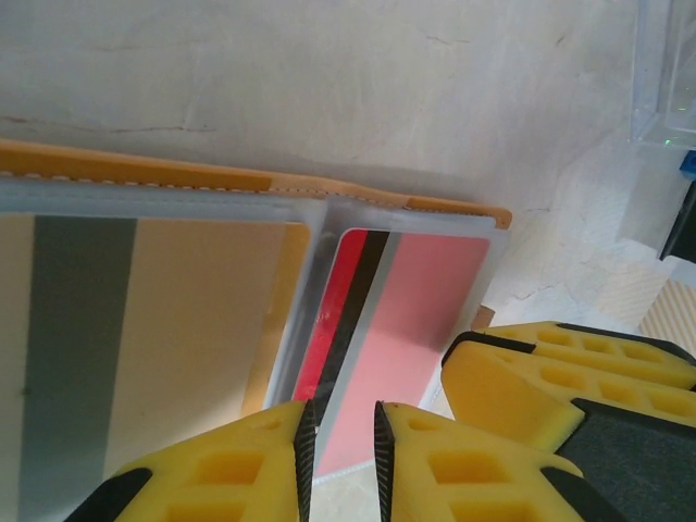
How far into the scene is the spot at pixel <139, 371>, counting from the camera, in cm? Tell me briefly.
Answer: Relative to the camera, the spot at pixel <139, 371> sits at a depth of 7.6cm.
How far into the scene is the spot at pixel <150, 51>, counting from the camera, in cm? Tell me briefly.
Answer: Relative to the camera, the spot at pixel <150, 51> sits at a depth of 6.4cm.
How far into the scene is the spot at pixel <178, 139>, counting from the camera, in cm? Tell me briefly.
Answer: Relative to the camera, the spot at pixel <178, 139> sits at a depth of 7.3cm.
How far into the scene is the spot at pixel <222, 315>, counting from the camera, in cm? Tell me briefly.
Answer: Relative to the camera, the spot at pixel <222, 315> sits at a depth of 8.2cm.
How far into the scene is the spot at pixel <38, 284>, counting from the camera, in cm? Tell me briefly.
Answer: Relative to the camera, the spot at pixel <38, 284> sits at a depth of 5.9cm.
How far into the scene is the spot at pixel <209, 444>, counting from the camera, in cm? Tell me briefly.
Answer: Relative to the camera, the spot at pixel <209, 444> sits at a depth of 7.0cm.
The spot at pixel <326, 87> is how far from the camera, in cm? Tell me briefly.
Answer: Along the camera's viewing axis, the spot at pixel <326, 87> is 8.7cm out.
